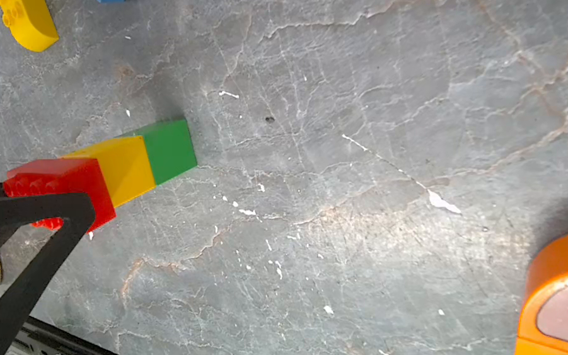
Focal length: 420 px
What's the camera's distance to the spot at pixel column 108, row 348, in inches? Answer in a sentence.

The distance from the camera to the spot at pixel column 108, row 348 is 18.2in.

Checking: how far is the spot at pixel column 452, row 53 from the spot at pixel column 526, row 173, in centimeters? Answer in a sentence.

From the spot at pixel column 452, row 53 to the spot at pixel column 526, row 173 it is 5.8cm.

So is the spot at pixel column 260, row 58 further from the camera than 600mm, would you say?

nope

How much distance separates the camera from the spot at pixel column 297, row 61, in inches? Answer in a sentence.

From the lens, the spot at pixel column 297, row 61 is about 9.0in away.

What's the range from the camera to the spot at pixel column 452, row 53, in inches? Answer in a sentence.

The spot at pixel column 452, row 53 has a depth from the camera of 7.3in.

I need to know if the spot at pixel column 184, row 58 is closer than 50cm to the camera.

yep

